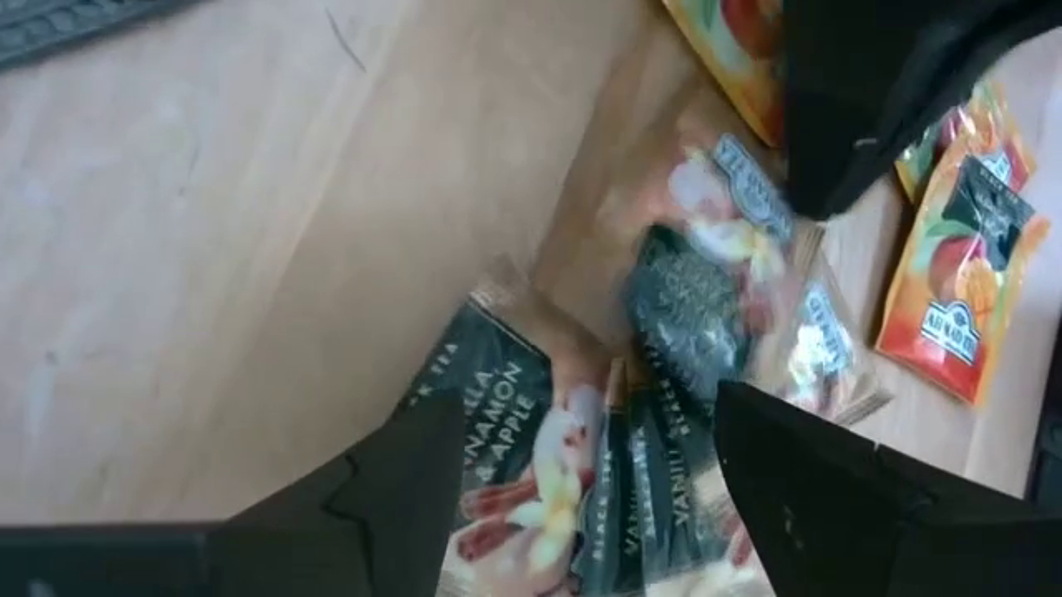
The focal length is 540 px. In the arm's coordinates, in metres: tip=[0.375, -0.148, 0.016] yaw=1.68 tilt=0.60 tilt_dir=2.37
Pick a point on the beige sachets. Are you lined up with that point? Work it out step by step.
Beige sachets: at (664, 398)
Going straight down, the gripper lands at: (551, 390)
Offset right in the picture ≈ 0.028 m
Offset up in the picture ≈ -0.003 m
Picture right, in the arm's axes = (cos(yaw), sin(yaw)) = (cos(1.68), sin(1.68)) = (-0.109, 0.994)
Picture up, in the arm's axes = (-sin(yaw), cos(yaw)) = (-0.994, -0.109)
Move = offset right * picture right + offset up * picture up = 0.028 * (-0.109, 0.994) + (-0.003) * (-0.994, -0.109) = (0.000, 0.028) m
Goal = tip + move = (0.375, -0.148) + (0.000, 0.028) = (0.375, -0.120) m
Length of the move = sqrt(0.000^2 + 0.028^2) = 0.028 m
Lined up (within 0.02 m)? 0.028 >= 0.02, so no
